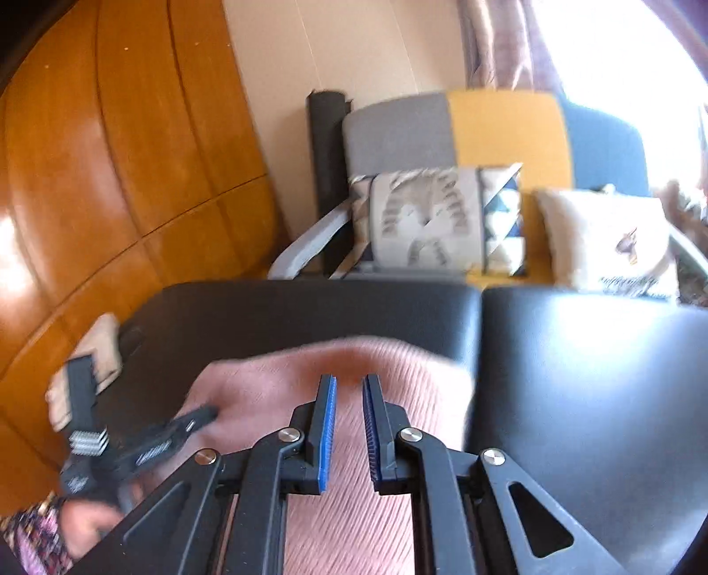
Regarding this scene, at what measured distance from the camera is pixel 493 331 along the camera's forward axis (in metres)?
0.300

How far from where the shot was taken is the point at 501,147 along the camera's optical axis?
60.8cm

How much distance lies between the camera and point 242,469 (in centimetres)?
6.6

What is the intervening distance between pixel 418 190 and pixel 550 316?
0.548 m

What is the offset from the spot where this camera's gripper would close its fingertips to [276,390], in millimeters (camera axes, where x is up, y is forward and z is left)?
(-40, 118, 69)

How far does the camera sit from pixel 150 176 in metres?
0.654

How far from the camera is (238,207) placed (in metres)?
1.056

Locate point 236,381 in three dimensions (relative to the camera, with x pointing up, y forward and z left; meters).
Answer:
(-0.075, 0.264, 0.117)

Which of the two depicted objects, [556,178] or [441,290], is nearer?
[441,290]

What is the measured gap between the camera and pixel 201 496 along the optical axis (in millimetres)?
49

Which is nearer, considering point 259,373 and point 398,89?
point 259,373

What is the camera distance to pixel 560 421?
0.181 meters

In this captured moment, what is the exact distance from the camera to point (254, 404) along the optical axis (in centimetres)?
24.0

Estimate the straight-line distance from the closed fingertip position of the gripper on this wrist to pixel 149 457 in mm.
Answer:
171

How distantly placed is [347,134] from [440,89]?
43.1 cm

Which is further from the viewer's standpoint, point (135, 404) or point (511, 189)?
point (511, 189)

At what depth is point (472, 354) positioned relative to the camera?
0.283 metres

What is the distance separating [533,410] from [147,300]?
0.987m

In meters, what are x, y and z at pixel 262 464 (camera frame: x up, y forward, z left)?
(-0.042, 0.063, 0.023)

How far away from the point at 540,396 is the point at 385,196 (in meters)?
0.684

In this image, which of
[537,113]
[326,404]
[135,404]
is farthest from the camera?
[537,113]

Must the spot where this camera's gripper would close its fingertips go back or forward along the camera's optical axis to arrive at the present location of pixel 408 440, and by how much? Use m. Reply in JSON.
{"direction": "back", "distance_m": 0.056}

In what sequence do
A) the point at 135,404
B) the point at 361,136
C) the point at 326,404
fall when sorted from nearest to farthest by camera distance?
1. the point at 326,404
2. the point at 135,404
3. the point at 361,136

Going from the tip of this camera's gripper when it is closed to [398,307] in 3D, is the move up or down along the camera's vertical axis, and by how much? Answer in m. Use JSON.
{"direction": "up", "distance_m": 0.040}

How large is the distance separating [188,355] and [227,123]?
1037 mm

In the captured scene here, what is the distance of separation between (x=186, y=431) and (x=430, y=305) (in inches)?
12.82

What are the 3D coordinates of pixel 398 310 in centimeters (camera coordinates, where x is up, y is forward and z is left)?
(-0.1, 37.4, -6.9)
